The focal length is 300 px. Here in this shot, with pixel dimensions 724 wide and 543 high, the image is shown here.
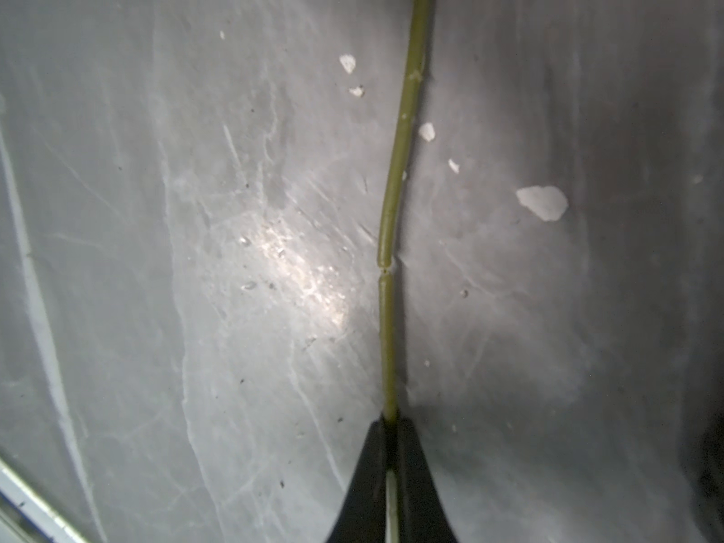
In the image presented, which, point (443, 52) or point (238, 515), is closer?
point (443, 52)

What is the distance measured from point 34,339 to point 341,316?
105mm

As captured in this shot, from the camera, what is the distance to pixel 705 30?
63mm

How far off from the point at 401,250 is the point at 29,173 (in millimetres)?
114

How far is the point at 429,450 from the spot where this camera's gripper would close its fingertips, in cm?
1.5

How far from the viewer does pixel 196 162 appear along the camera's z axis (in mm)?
91

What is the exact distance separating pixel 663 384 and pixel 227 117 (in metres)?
0.141

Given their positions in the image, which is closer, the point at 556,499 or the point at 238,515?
the point at 556,499

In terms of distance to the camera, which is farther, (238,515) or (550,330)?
(238,515)

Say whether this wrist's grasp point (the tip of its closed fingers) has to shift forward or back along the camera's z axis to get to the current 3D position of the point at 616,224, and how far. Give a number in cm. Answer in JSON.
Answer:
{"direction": "back", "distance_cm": 2.1}

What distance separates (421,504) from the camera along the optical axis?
2.48 inches

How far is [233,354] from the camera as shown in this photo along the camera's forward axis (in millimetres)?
102

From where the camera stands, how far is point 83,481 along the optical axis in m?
0.123

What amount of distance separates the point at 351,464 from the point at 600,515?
79 millimetres

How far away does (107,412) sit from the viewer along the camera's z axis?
4.52 inches

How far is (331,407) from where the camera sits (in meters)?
0.099

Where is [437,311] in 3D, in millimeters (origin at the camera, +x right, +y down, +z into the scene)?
(23, 11, 87)

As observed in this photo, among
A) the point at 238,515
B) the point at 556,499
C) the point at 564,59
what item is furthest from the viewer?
the point at 238,515

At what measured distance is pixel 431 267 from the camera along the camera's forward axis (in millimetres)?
85

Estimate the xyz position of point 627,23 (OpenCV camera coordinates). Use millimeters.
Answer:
(64, -56, 65)

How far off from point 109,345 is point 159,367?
0.018m

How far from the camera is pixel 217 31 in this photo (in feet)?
0.273

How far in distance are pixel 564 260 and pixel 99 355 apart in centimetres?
14.8

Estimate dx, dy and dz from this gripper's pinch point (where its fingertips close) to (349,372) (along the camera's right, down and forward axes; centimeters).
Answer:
(-1.2, -1.8, 0.0)

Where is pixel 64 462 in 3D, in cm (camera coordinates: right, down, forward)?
(-10.5, 6.4, 12.2)

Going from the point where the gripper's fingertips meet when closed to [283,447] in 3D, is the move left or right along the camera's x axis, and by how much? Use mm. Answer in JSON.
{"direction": "left", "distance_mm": 33}

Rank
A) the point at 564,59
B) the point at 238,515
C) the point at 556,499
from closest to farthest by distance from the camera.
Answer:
the point at 564,59 → the point at 556,499 → the point at 238,515
